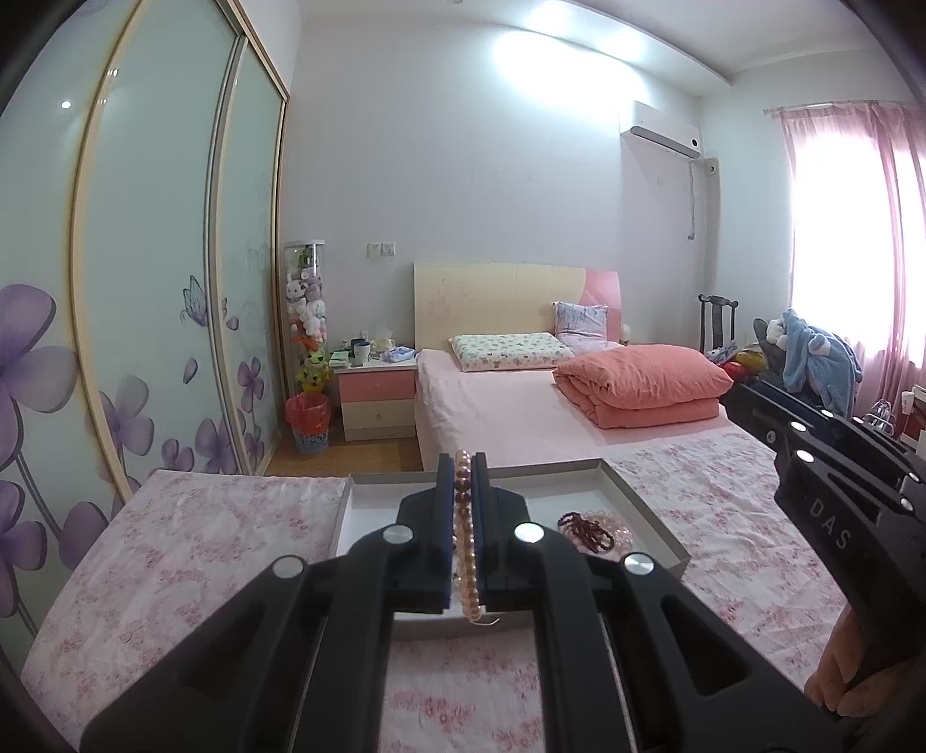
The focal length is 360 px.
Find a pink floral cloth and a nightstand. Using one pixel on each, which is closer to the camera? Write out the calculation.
Pink floral cloth: at (191, 537), depth ≈ 28.9 cm
Nightstand: at (377, 393), depth ≈ 197.2 cm
Comparison: 28.9 < 197.2
Closer: pink floral cloth
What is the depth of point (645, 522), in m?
0.331
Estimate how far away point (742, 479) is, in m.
0.407
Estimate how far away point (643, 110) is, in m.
1.923
